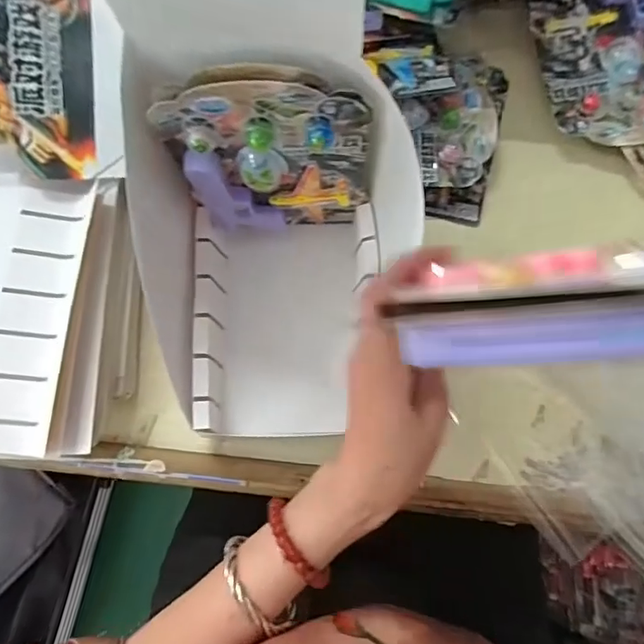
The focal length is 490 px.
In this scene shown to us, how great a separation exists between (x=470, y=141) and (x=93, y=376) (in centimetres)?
39.8

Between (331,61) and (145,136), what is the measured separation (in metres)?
0.134

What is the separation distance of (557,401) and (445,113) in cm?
28.6

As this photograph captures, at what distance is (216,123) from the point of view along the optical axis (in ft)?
1.066

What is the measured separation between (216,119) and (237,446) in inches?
10.62

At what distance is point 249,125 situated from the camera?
1.056ft

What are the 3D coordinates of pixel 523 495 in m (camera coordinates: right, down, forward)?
(0.159, 0.137, 0.389)

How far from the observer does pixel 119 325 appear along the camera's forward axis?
1.396ft

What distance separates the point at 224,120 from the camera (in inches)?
12.82

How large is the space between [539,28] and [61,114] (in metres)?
0.465

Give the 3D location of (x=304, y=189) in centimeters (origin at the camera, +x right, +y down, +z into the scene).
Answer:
(-1.4, -10.7, 39.7)

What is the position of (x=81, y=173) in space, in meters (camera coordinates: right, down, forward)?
(-0.206, -0.127, 0.423)

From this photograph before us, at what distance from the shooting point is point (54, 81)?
0.430 metres

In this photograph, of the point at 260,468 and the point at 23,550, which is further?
the point at 23,550

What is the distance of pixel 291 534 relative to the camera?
0.276 metres

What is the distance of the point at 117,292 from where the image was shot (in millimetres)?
428

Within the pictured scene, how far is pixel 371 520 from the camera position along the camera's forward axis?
269 millimetres

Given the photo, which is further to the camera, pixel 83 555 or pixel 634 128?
pixel 83 555

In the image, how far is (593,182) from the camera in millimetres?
481

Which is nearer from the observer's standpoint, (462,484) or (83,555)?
(462,484)

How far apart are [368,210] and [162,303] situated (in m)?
0.196

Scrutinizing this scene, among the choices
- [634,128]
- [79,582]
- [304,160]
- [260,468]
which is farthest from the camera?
[79,582]

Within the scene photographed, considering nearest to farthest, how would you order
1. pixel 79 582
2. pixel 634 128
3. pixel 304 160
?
1. pixel 304 160
2. pixel 634 128
3. pixel 79 582
